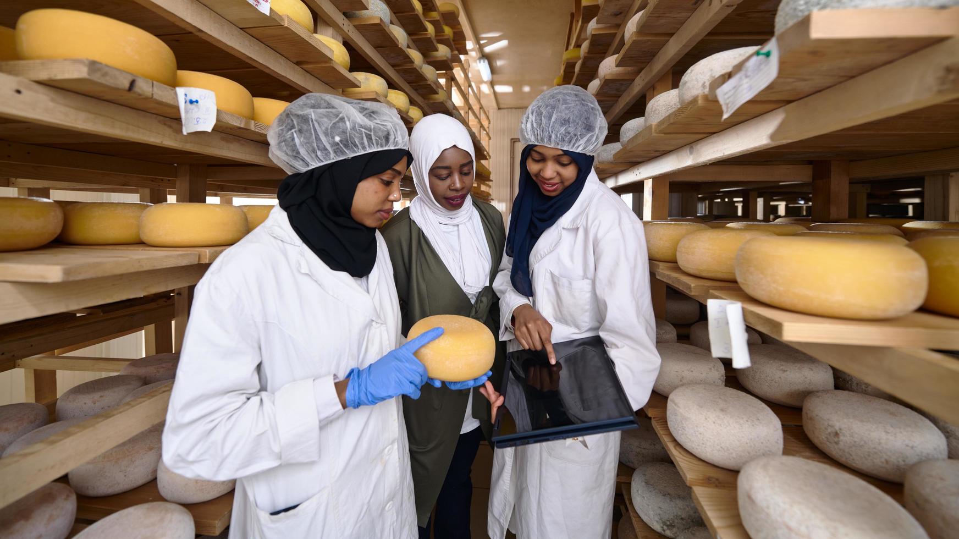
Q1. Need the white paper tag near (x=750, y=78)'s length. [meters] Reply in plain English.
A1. close to 0.131m

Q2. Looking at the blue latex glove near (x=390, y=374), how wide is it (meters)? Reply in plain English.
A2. Approximately 0.103m.

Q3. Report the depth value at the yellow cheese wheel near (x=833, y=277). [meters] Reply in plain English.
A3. Around 0.727m.

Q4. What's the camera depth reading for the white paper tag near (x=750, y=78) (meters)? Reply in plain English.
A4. Close to 0.756m.

